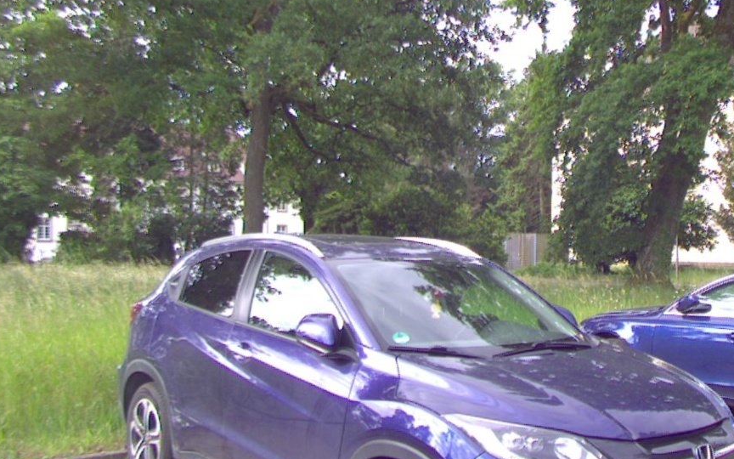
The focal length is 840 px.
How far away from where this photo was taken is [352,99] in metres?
28.2

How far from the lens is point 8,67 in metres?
44.1

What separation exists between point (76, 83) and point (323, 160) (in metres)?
10.3

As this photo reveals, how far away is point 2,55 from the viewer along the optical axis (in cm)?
4534

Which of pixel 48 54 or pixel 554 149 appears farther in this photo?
pixel 554 149

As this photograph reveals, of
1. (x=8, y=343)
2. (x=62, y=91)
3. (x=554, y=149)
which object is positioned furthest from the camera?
(x=554, y=149)

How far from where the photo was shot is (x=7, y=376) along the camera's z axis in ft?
21.5

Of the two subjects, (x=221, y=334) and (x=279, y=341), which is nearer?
(x=279, y=341)

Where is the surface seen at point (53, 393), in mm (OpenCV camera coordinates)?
(-2351, 1202, 6712)

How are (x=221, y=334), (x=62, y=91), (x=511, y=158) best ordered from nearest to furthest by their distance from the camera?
1. (x=221, y=334)
2. (x=62, y=91)
3. (x=511, y=158)

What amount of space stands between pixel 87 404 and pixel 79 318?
1011mm

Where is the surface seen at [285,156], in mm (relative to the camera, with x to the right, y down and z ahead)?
(-2766, -2467, 30486)

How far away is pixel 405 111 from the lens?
86.1 feet

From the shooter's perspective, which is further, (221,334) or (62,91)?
(62,91)

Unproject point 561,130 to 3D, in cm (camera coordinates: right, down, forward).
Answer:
(637, -309, 2689)

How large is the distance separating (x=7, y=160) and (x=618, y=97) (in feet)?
116

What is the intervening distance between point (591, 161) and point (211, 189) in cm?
2640

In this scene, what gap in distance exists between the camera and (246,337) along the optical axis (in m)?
4.48

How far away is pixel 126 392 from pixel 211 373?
1.28 metres

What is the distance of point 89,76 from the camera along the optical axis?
21.7 metres

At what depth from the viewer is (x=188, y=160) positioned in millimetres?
47085

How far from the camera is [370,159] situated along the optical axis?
29418 mm

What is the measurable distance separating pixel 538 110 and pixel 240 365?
29351 mm
